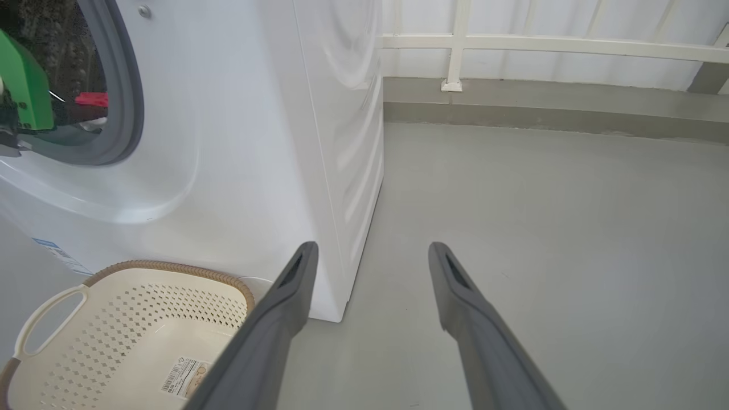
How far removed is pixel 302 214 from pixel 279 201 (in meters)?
0.025

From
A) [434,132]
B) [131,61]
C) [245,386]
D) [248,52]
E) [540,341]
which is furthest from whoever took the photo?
[434,132]

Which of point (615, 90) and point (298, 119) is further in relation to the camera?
point (615, 90)

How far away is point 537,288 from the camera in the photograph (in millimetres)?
468

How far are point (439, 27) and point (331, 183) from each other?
0.778 meters

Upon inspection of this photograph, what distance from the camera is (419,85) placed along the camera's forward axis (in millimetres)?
960

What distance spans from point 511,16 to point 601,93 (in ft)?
1.279

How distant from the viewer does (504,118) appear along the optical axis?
0.841 metres

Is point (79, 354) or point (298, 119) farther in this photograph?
point (79, 354)

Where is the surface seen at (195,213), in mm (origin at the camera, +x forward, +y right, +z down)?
(308, -183, 12)

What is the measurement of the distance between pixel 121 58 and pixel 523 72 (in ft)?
3.554

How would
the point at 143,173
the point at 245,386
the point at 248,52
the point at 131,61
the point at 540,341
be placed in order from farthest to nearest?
the point at 540,341
the point at 143,173
the point at 131,61
the point at 248,52
the point at 245,386

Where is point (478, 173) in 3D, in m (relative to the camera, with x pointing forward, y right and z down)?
(0.705, 0.304, -0.074)

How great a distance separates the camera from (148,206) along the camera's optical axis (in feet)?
1.146

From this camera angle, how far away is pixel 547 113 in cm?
80.0

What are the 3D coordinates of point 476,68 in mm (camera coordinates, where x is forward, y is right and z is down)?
(942, 402, -464)

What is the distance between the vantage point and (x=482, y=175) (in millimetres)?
700

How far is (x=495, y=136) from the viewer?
0.820 m

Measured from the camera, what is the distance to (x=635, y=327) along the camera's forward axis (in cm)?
40.3

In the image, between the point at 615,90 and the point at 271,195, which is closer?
the point at 271,195

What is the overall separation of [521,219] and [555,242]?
77 mm

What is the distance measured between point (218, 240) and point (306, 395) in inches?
9.86

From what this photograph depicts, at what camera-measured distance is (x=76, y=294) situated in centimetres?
38.4
